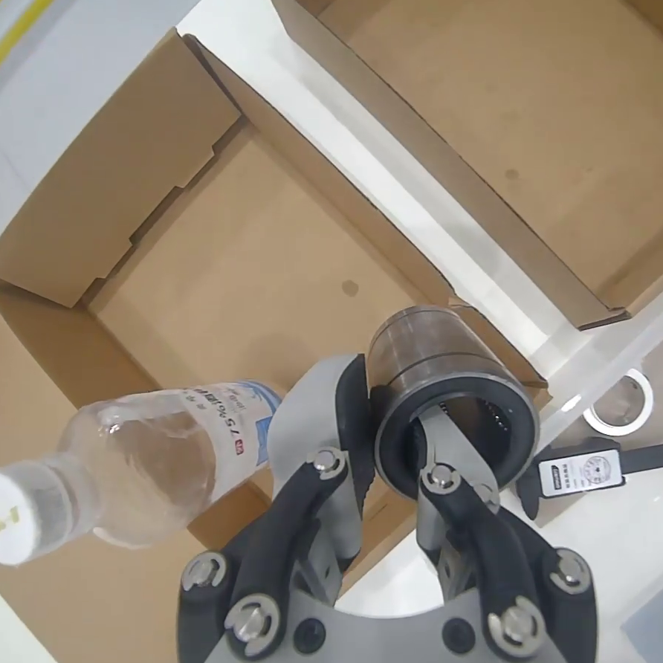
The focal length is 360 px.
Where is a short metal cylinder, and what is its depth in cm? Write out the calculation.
Pixel: (425, 359)
Edges: (373, 406), (525, 392)
Apparent size = sqrt((525 - 373)**2 + (406 - 392)**2) = 153 px
Physical size ~ 5.0 cm
Depth = focal length * physical size / apparent size = 360 * 5.0 / 153 = 11.8 cm
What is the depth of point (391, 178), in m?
0.26
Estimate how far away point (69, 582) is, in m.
0.28
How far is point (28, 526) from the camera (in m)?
0.10
